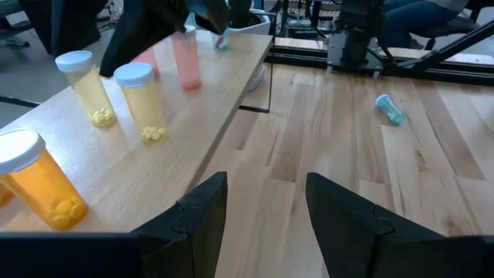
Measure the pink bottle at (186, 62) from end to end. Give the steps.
Physical size ≈ 5.6 cm
Edge pixels: (183, 33), (189, 89)
Size in pixels = √((189 - 183)² + (89 - 33)²) = 56 px
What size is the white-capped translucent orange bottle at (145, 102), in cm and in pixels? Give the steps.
Physical size ≈ 6.3 cm
Edge pixels: (129, 63), (161, 138)
Size in pixels = √((161 - 129)² + (138 - 63)²) = 82 px
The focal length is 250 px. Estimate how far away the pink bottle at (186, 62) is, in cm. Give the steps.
Depth = focal length · physical size / size in pixels = 250 · 5.6 / 56 = 25.0 cm
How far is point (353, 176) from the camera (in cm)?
36.3
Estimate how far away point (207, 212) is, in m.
0.068
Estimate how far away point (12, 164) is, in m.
0.113
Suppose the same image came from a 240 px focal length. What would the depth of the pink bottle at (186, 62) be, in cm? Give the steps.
Depth = focal length · physical size / size in pixels = 240 · 5.6 / 56 = 24.0 cm
